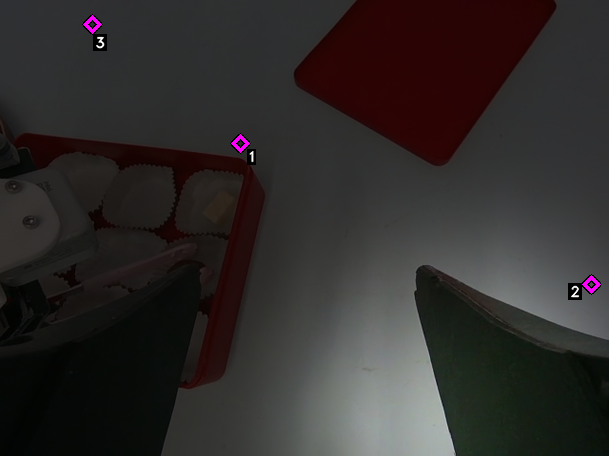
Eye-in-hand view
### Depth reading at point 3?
about 19.3 inches

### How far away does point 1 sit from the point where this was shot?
about 16.1 inches

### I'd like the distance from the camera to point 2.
about 13.0 inches

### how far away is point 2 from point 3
about 25.6 inches

